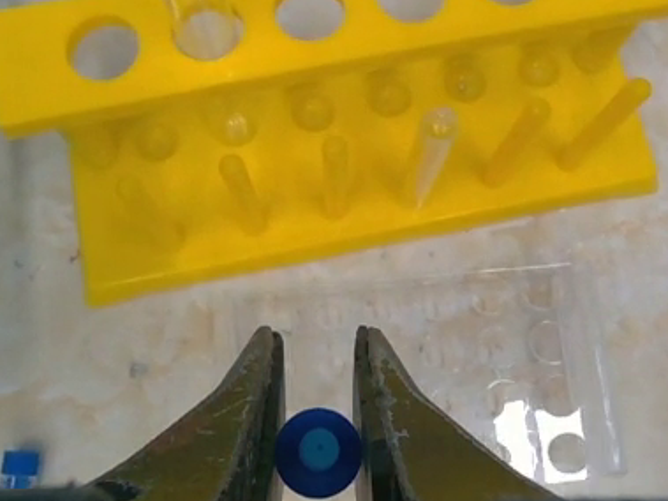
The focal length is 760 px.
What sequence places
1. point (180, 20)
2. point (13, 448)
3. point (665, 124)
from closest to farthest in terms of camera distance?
point (180, 20), point (13, 448), point (665, 124)

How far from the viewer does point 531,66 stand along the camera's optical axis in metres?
0.313

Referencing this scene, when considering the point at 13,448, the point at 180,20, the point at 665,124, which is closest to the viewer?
the point at 180,20

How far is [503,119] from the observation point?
30.8 centimetres

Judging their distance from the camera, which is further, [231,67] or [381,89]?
[381,89]

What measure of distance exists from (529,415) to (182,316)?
5.54 inches

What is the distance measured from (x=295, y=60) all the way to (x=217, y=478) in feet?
0.561

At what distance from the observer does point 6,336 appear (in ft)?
0.984

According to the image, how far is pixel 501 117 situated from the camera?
30.8 cm

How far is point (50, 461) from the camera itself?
0.289 metres

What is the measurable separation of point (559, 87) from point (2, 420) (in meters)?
0.257

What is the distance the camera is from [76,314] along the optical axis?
30.2 cm

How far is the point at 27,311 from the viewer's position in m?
0.302

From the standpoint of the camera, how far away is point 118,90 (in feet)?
0.746

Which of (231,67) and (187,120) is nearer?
(231,67)

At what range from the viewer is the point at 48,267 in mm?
306

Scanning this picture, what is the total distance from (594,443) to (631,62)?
0.164m

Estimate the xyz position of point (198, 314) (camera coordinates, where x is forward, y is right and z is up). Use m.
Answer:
(0.303, -0.053, -0.025)

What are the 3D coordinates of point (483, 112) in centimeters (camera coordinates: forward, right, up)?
(30.9, 6.1, 5.6)

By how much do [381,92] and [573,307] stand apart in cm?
11.6

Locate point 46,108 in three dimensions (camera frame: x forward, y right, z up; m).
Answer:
(0.225, -0.085, 0.042)

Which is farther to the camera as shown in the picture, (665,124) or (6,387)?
(665,124)

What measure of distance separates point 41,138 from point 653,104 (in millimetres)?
261
